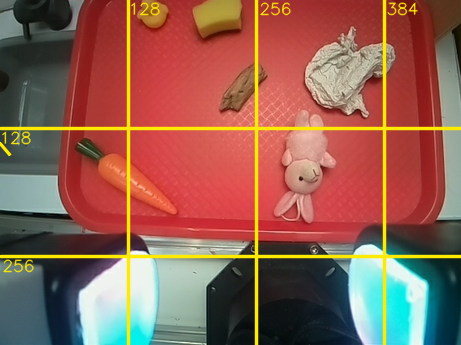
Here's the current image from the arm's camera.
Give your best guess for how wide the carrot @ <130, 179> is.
Close to 0.027 m.
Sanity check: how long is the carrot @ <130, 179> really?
0.123 m.
